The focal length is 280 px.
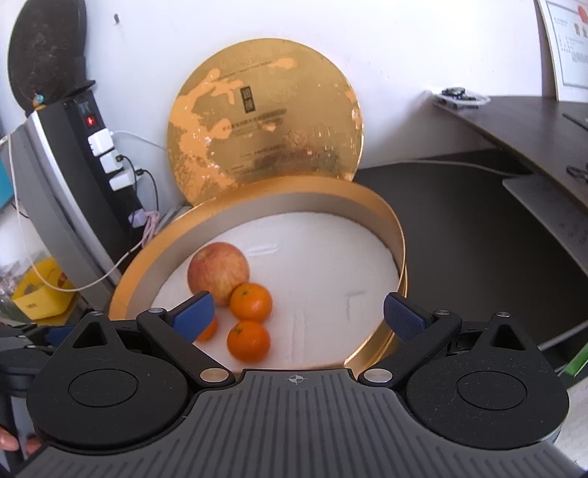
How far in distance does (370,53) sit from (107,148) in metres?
0.581

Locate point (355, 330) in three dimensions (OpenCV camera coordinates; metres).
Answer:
(0.061, 0.091, 0.262)

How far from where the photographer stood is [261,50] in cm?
40.8

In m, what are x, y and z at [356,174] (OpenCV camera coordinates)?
(0.133, -0.137, 0.571)

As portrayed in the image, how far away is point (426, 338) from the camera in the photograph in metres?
0.072

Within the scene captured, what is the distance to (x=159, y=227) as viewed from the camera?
1.888 feet

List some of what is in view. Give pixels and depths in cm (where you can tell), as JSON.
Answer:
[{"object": "raised shelf", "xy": [535, 124]}, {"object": "gold lid", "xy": [265, 120], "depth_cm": 44.6}, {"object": "round gold box", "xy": [368, 198], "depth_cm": 33.8}, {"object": "red apple", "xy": [218, 272], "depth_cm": 31.1}, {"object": "yellow bin", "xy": [42, 289]}]

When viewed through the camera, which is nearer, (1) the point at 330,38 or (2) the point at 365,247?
(2) the point at 365,247

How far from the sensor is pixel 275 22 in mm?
413

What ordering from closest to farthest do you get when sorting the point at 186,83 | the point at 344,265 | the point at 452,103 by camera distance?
the point at 344,265 < the point at 452,103 < the point at 186,83

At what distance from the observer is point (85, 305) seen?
66.9 centimetres

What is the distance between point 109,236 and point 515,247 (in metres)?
0.778

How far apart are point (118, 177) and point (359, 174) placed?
52.7 centimetres

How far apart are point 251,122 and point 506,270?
0.452m

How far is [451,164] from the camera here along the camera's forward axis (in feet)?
1.642

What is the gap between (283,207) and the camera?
1.520 ft

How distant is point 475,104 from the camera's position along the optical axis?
14.26 inches

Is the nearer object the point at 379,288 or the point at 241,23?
the point at 379,288
